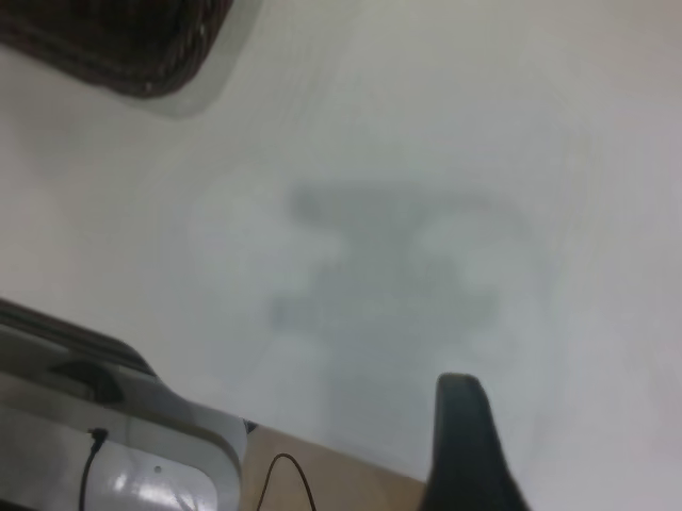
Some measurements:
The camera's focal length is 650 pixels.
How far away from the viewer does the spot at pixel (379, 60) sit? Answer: About 45.2cm.
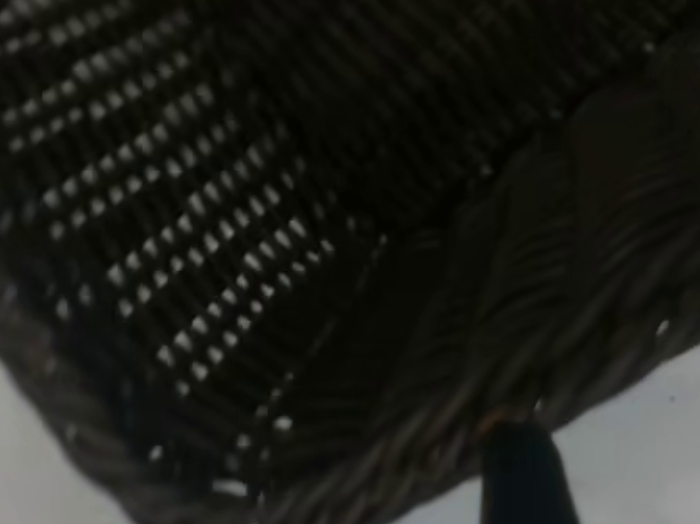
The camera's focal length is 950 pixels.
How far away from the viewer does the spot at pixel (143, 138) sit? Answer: About 22.8cm.
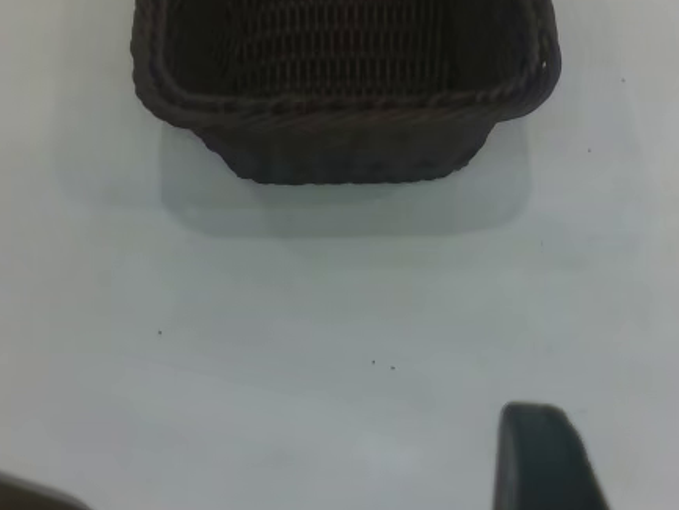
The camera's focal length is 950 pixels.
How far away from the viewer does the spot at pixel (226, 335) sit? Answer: About 46.7cm.
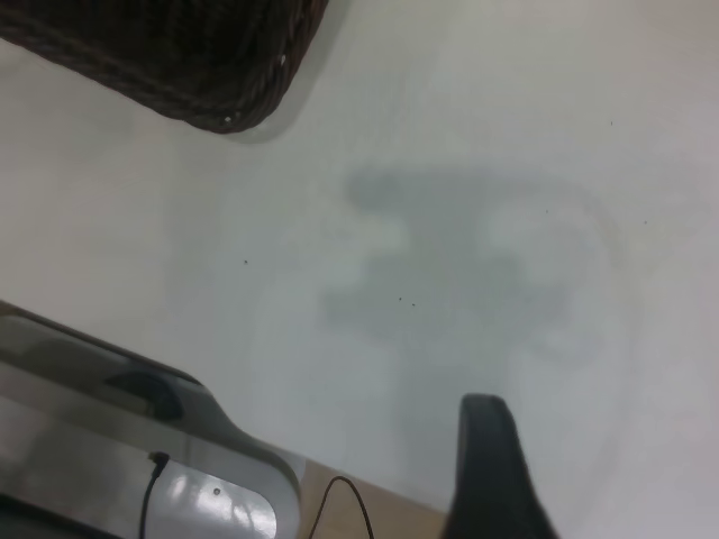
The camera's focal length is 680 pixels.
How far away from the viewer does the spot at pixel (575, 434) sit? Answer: About 47.3cm.
